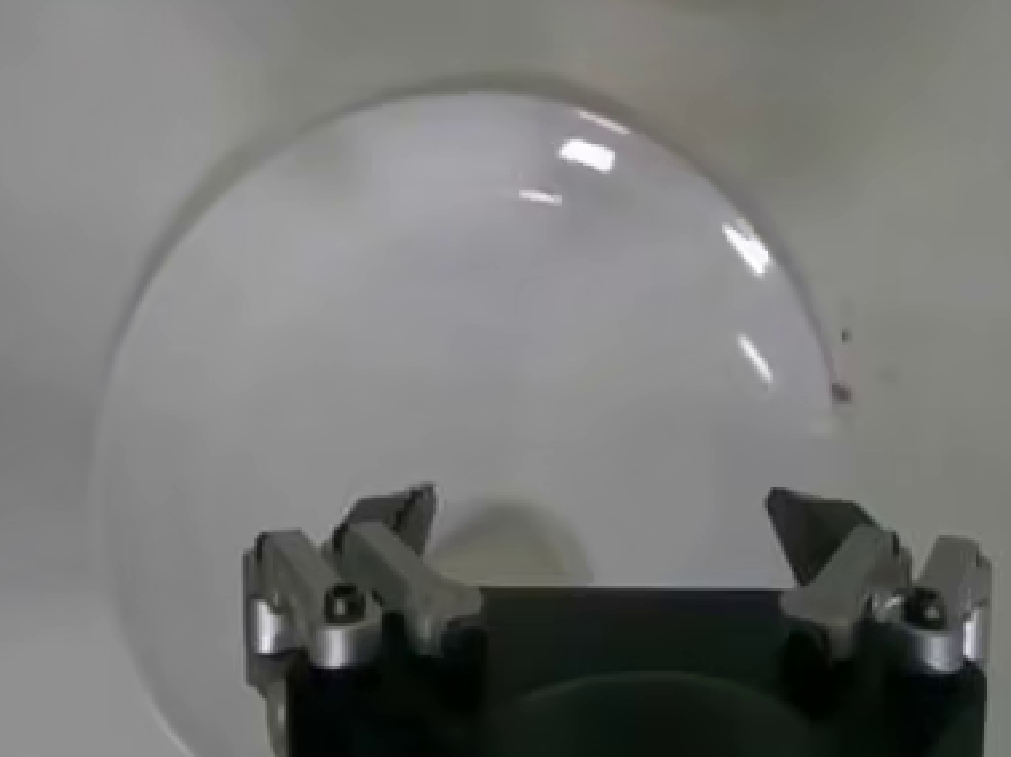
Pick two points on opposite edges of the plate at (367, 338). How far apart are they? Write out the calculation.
Physical span ≈ 31.9 cm
Opposite edges: (103, 529), (789, 262)
Apparent span = sqrt((789 - 103)^2 + (529 - 262)^2) = 736 px
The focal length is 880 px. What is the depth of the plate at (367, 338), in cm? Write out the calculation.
Distance from the camera = focal length * physical span / apparent span = 880 * 31.9 / 736 = 38.1 cm
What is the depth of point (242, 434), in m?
0.360
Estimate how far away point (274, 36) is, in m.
0.393
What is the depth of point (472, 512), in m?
0.383
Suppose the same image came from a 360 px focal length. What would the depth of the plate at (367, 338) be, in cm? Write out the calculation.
Distance from the camera = focal length * physical span / apparent span = 360 * 31.9 / 736 = 15.6 cm
